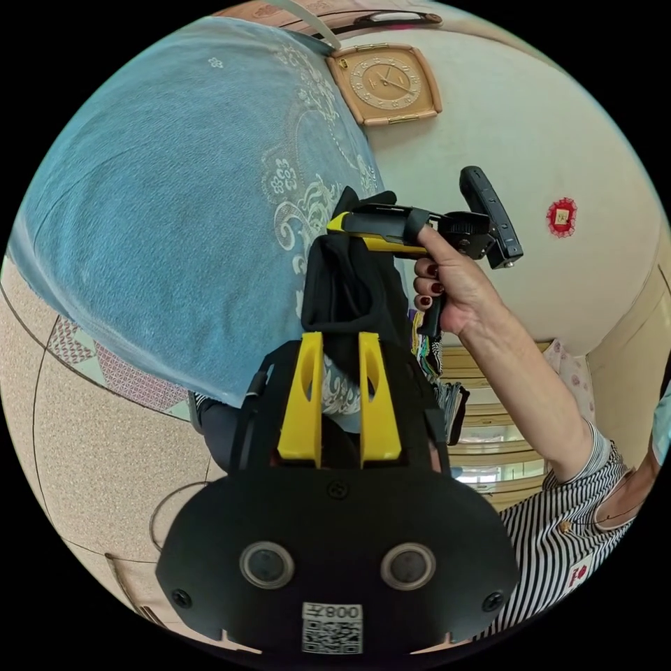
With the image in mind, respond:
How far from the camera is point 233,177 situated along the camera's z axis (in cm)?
10.9

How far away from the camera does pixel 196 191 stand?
0.084m

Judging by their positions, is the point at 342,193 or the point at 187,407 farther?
the point at 187,407

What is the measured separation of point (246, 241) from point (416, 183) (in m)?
1.059

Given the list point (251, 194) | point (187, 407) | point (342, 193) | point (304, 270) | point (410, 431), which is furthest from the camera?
point (187, 407)

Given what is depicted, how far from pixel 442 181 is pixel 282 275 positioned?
3.552 ft

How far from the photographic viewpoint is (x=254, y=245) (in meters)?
0.139

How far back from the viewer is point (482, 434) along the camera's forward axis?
151.8 cm

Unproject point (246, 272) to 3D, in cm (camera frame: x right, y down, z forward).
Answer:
(-6.9, -5.2, 13.4)

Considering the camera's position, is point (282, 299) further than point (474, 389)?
No

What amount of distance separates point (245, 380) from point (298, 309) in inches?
3.49

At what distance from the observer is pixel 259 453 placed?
0.061 m

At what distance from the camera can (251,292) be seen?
13.9 centimetres

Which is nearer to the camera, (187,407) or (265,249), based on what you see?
(265,249)

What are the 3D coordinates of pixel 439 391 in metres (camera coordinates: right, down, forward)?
(0.692, 0.337, 1.204)

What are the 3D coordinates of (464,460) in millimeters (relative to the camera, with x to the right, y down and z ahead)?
(1244, 1167, 1483)

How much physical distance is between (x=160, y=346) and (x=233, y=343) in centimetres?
5.1

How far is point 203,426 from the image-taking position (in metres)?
0.467

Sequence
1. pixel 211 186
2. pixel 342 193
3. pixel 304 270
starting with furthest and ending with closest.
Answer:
pixel 342 193 → pixel 304 270 → pixel 211 186

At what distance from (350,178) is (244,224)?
1.372ft

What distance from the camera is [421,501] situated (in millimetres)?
42

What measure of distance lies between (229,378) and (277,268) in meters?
0.103

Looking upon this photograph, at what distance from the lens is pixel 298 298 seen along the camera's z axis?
20.0cm
